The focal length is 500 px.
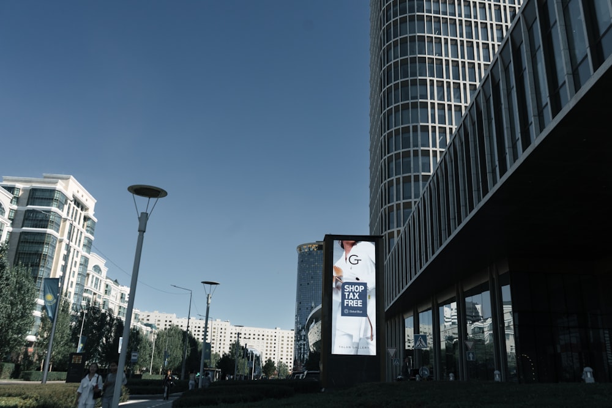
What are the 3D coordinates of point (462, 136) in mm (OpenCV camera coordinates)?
(7834, -3360, 25141)

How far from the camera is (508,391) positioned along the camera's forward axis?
1357cm

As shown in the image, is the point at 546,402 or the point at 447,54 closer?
the point at 546,402

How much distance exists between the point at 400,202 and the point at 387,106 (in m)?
13.2

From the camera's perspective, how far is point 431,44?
210ft

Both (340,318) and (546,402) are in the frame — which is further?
(340,318)

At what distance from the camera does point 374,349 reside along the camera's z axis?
27.7 m

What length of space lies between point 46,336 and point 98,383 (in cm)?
6329

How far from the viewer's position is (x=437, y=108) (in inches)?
2432

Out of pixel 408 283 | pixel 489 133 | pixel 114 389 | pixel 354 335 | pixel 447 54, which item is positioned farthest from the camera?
pixel 447 54

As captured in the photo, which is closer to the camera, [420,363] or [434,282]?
[434,282]

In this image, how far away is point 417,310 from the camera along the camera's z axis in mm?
51812

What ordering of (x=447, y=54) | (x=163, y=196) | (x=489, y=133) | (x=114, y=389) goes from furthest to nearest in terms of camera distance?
(x=447, y=54)
(x=489, y=133)
(x=163, y=196)
(x=114, y=389)

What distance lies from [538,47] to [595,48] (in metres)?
3.62

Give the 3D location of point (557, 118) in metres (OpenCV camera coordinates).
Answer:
(7.07, -2.41, 14.18)

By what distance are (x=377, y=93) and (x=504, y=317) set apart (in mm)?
47745

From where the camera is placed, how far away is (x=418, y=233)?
126 ft

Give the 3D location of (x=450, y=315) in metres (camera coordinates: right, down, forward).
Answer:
(11.34, 8.81, 39.62)

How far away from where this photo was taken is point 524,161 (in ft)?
54.8

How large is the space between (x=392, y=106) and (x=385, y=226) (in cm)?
1527

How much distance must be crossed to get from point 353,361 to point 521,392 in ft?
49.5

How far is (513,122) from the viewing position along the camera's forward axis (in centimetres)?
1930

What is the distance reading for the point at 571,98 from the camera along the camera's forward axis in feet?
46.5
